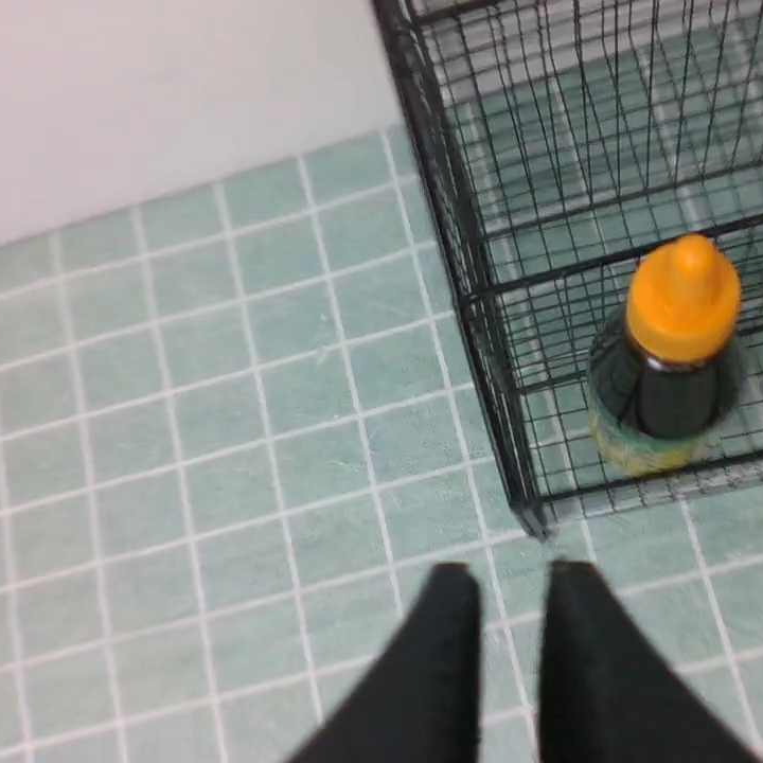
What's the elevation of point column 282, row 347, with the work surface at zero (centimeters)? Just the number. 0.0
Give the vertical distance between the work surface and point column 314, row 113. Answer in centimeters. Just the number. 3.9
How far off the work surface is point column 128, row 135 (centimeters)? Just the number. 6.5
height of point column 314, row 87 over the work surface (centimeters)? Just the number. 6.0
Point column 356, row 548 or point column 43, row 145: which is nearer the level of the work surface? point column 356, row 548
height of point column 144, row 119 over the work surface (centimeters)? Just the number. 7.4
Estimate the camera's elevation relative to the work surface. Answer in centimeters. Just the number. 47.1
